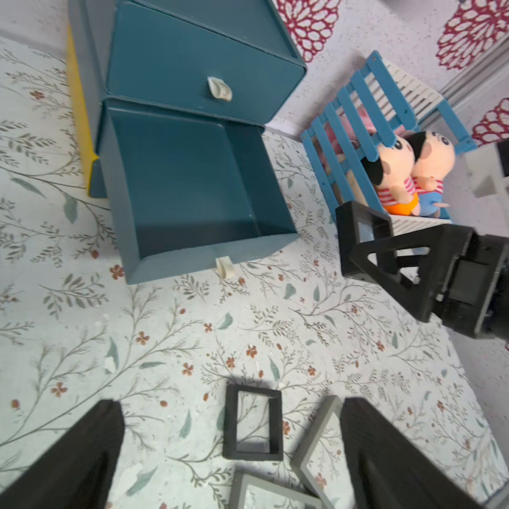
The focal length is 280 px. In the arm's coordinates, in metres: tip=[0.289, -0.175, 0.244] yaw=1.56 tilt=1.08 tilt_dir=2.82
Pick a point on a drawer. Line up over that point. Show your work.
Drawer: at (167, 54)
Spot straight below the gripper: (114, 423)
Error right in the image ~ -0.043 m, ignoring height (the point only appears right of the landing spot because of the viewpoint)
Error up in the image ~ 0.242 m
Image right, in the arm's axes = (cos(yaw), sin(yaw)) = (cos(1.56), sin(1.56)) = (0.011, 1.000)
Image up, in the arm's axes = (-sin(yaw), cos(yaw)) = (-1.000, 0.011)
Move = error right * image right + error up * image up = -0.043 * (0.011, 1.000) + 0.242 * (-1.000, 0.011) = (-0.242, -0.040) m
Goal = tip + move = (0.289, -0.175) + (-0.242, -0.040) = (0.047, -0.215) m
Length of the move = sqrt((-0.242)**2 + (-0.040)**2) = 0.245 m
Lined up before moving (within 0.02 m)? 0.245 >= 0.02, so no
